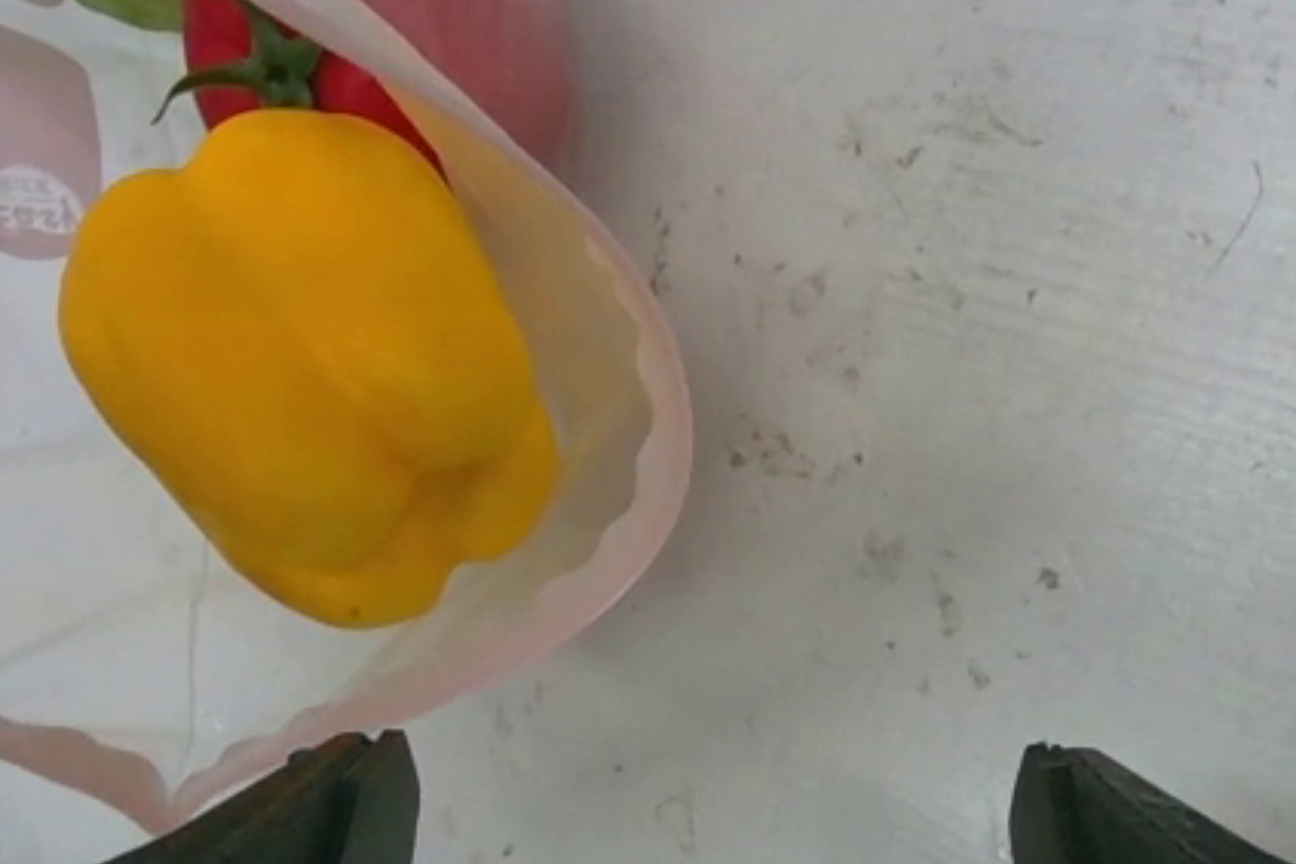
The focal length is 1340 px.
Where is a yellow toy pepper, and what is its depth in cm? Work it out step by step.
Location: (292, 335)
Opposite edges: (189, 163), (446, 580)
Apparent size = sqrt((446 - 189)^2 + (580 - 163)^2) = 490 px
Actual size: about 8.2 cm
Depth = focal length * actual size / apparent size = 1340 * 8.2 / 490 = 22.4 cm
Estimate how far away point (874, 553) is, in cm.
26.0
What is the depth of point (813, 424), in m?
0.268
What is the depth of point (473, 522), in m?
0.222
